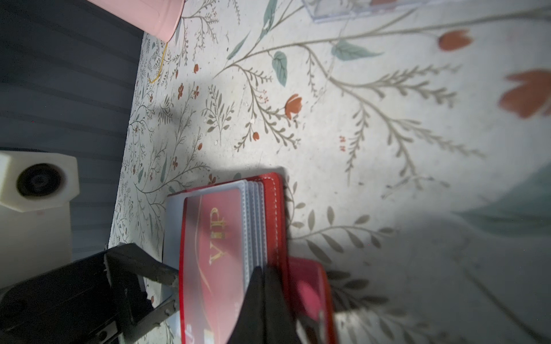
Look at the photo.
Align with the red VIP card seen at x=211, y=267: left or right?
Left.
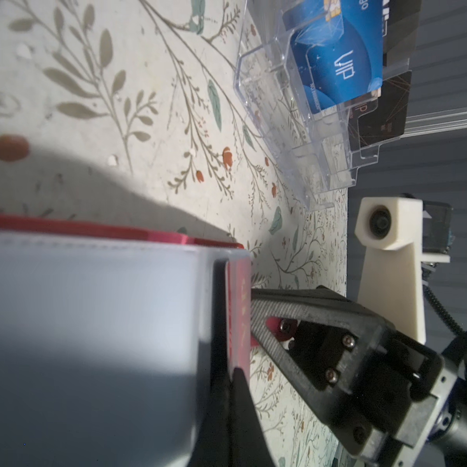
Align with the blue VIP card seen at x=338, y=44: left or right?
Right.
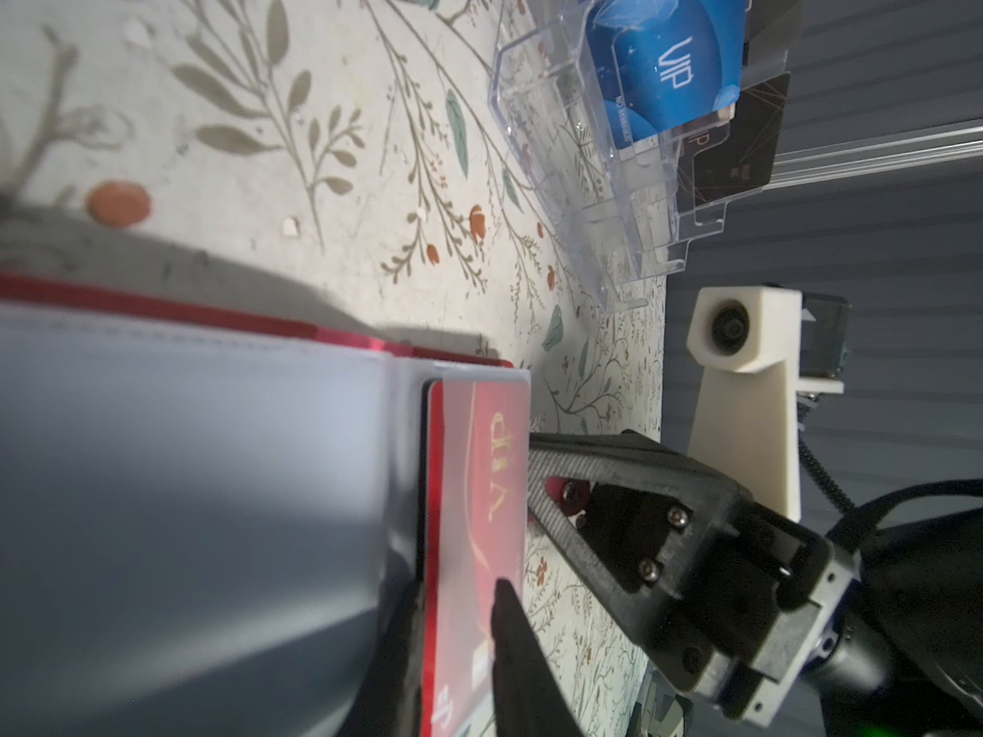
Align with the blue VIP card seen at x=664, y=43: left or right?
Right.
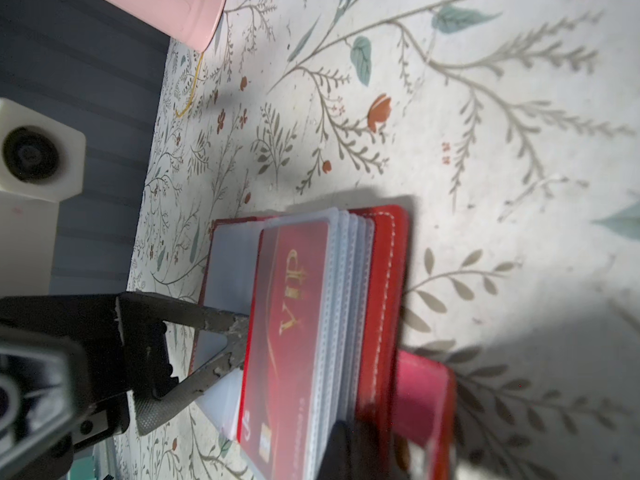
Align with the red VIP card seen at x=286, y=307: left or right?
Left.
